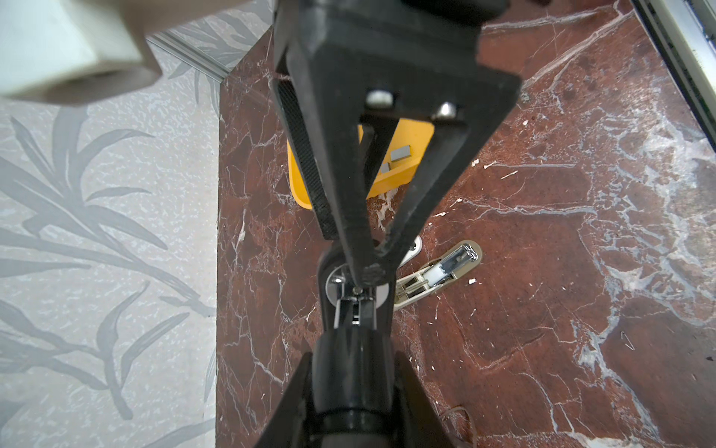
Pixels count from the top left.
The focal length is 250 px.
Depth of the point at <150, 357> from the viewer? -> About 468 millimeters.
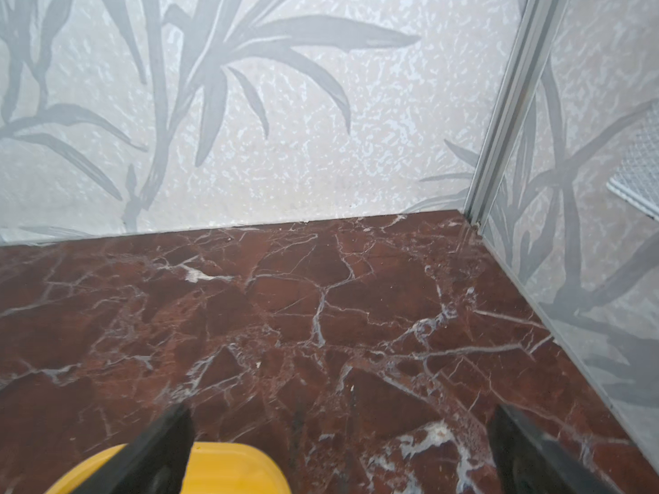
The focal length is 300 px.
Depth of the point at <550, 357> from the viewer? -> About 326 millimeters.
